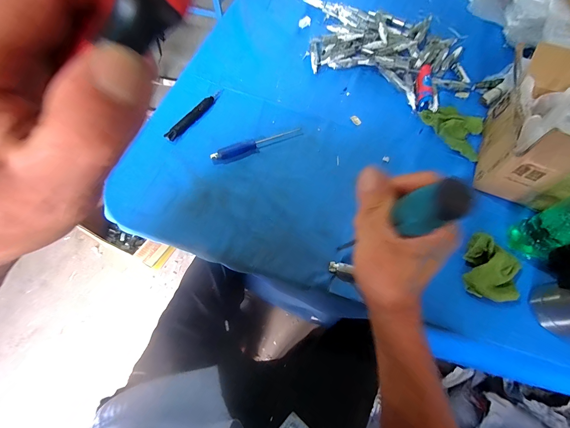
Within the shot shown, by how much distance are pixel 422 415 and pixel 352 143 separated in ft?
1.477

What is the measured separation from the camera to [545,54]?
0.486 meters

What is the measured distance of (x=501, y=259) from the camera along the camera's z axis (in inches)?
16.59

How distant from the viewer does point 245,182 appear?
1.629ft

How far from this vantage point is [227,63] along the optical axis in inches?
24.92

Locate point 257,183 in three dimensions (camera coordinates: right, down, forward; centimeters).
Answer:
(-5.1, -5.7, 49.6)

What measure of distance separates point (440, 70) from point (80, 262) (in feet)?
4.449

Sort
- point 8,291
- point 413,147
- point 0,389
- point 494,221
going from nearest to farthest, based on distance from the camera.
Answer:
1. point 494,221
2. point 413,147
3. point 0,389
4. point 8,291

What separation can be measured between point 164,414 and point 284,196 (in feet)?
1.272

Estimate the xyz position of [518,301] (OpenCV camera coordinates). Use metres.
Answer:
(0.355, 0.133, 0.403)

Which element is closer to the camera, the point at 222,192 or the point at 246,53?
the point at 222,192

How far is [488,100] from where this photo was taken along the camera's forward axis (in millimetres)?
591

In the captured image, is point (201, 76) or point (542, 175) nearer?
point (542, 175)

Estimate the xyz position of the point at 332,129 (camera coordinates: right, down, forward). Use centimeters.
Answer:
(9.9, -17.7, 55.9)

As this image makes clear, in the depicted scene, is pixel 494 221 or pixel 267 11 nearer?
pixel 494 221

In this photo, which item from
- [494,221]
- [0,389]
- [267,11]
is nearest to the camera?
[494,221]

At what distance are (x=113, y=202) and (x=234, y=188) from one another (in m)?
0.214

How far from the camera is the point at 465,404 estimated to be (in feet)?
2.574

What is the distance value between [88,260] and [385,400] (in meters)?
1.188

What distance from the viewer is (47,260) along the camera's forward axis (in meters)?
1.018

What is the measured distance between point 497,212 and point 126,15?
58.8 cm

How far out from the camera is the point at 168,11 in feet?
0.308

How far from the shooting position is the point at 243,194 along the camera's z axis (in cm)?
48.3
